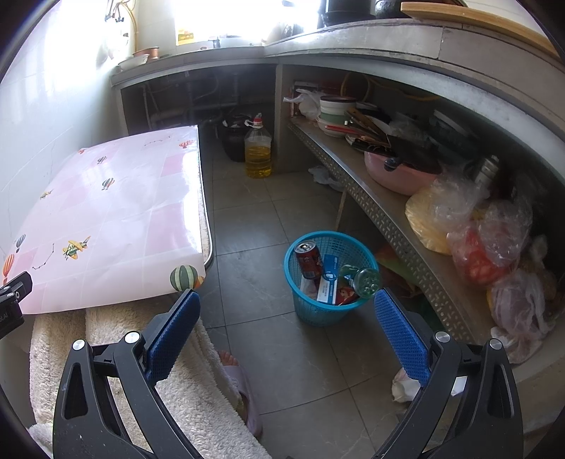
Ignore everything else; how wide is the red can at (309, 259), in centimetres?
6 cm

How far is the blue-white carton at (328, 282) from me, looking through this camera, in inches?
22 in.

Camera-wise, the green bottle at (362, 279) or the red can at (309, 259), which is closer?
I'd say the green bottle.

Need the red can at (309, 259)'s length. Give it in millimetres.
I'd guess 113 mm.

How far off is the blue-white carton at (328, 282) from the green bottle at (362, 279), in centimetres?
Best guess: 12 cm.

